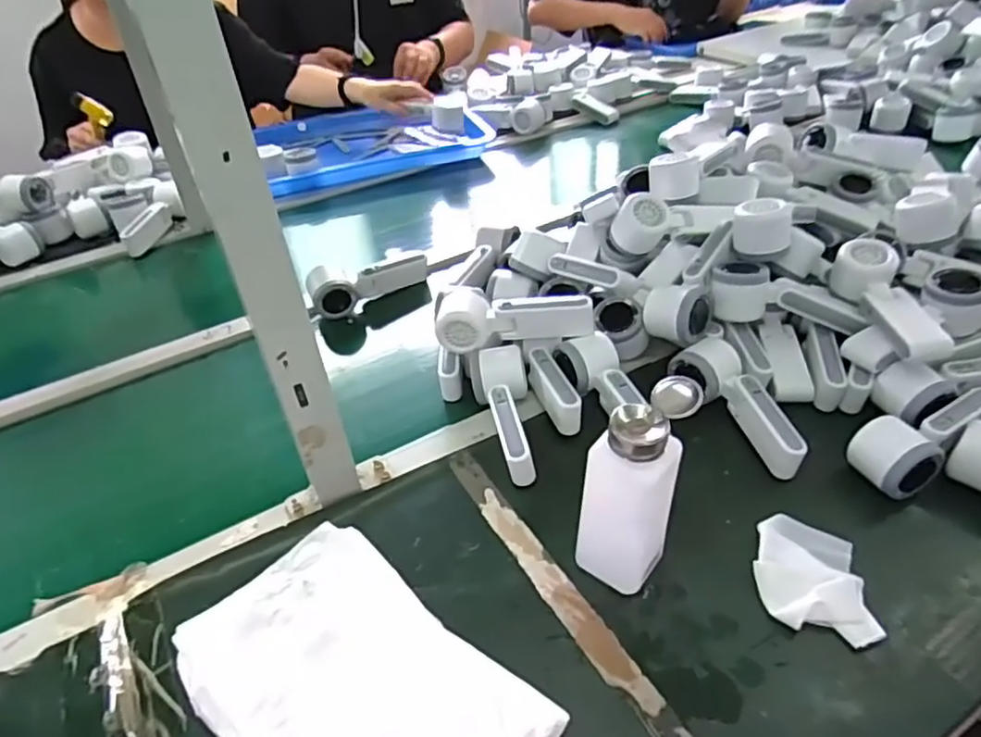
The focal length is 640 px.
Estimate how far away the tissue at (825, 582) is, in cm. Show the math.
Opposite edges: (757, 525), (884, 638)
True size ≈ 13.7 cm
Size in the image = sqrt((884 - 757)^2 + (638 - 525)^2) = 170 px
Depth = focal length * true size / size in the image = 640 * 13.7 / 170 = 51.6 cm
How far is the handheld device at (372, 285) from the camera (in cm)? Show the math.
Opposite edges: (307, 291), (428, 275)
True size ≈ 16.2 cm
Size in the image = sqrt((428 - 307)^2 + (291 - 275)^2) = 122 px
Depth = focal length * true size / size in the image = 640 * 16.2 / 122 = 85.0 cm
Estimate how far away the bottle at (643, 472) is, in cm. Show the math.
Opposite edges: (665, 379), (623, 595)
True size ≈ 16.8 cm
Size in the image = sqrt((665 - 623)^2 + (595 - 379)^2) = 220 px
Depth = focal length * true size / size in the image = 640 * 16.8 / 220 = 48.9 cm
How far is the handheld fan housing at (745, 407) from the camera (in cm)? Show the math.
Opposite edges: (687, 347), (804, 459)
True size ≈ 16.1 cm
Size in the image = sqrt((804 - 687)^2 + (459 - 347)^2) = 162 px
Depth = focal length * true size / size in the image = 640 * 16.1 / 162 = 63.6 cm
